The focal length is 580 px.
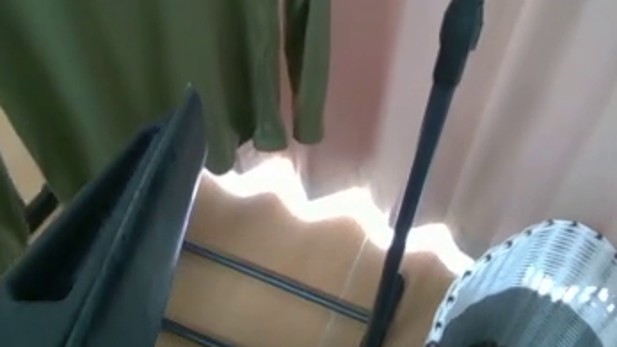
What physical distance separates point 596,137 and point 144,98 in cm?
69.8

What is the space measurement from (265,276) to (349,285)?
164 mm

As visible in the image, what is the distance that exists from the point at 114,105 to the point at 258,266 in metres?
0.500

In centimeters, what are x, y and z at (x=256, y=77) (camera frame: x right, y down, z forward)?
(-7.7, -15.0, 90.3)

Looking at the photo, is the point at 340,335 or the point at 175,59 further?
the point at 340,335

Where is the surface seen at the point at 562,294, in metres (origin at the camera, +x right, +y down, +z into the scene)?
(0.374, 0.178, 0.811)

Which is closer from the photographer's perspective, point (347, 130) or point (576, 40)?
point (576, 40)

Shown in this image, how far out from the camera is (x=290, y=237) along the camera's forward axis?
3.917 feet

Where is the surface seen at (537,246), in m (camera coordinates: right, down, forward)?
(0.318, 0.101, 0.767)

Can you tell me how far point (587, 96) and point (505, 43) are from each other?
161 mm

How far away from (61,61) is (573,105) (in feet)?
2.344

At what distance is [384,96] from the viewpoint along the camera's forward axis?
96.4 cm

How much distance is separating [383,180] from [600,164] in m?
0.419

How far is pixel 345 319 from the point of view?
43.54 inches

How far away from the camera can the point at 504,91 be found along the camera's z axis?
873 millimetres

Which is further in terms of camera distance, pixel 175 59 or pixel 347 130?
pixel 347 130

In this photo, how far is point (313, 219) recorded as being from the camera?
121.4 centimetres

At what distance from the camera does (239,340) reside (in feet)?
3.561

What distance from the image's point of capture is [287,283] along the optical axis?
113.9 centimetres

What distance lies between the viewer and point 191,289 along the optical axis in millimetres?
1135

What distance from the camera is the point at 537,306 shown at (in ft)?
2.781
